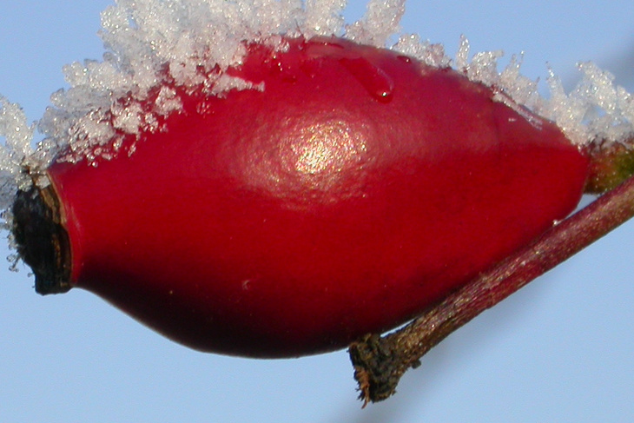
Say how far the dark dried calyx tip at column 42, row 239 is from the rose hip fruit at column 304, row 203. Report lengths in inches. Digits only. 0.4
Say how far the surface at column 205, row 17 is from the surface at column 169, row 205. Report lengths in inches. Digits only. 0.3
Say how far the surface at column 153, row 311 is from the surface at column 406, row 210. Report lengths in inches. Digits only. 0.4
What's the distance to the dark dried calyx tip at column 42, row 239 from the camera position? Report lengths in inches. Digits only. 3.3
